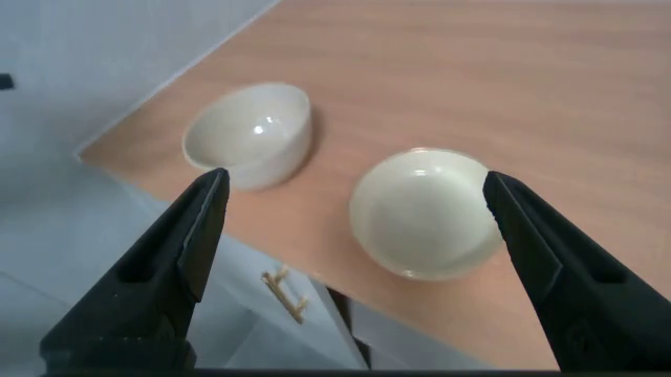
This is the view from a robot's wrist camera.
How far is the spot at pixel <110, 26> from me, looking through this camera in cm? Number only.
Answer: 57.8
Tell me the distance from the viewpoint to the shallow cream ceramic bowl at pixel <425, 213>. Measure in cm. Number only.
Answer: 34.7
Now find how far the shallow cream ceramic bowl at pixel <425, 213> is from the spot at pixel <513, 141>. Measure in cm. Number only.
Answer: 14.1
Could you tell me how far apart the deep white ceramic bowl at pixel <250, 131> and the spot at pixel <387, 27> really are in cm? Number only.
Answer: 33.0
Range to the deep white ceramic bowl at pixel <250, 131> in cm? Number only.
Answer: 46.2
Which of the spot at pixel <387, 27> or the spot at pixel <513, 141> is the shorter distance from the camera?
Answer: spot at pixel <513, 141>
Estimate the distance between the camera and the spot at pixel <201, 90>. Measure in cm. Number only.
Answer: 62.0
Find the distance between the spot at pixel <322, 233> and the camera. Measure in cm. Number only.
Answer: 36.2
